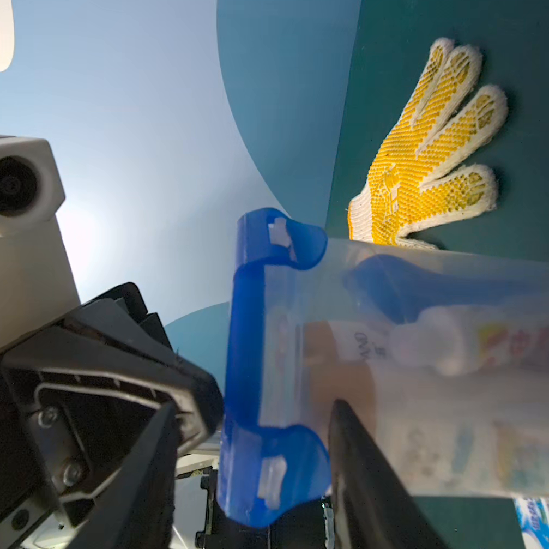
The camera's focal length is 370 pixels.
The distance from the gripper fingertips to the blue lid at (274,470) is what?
11 mm
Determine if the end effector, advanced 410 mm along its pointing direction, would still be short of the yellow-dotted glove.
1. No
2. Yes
1.
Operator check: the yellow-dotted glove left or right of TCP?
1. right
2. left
1.
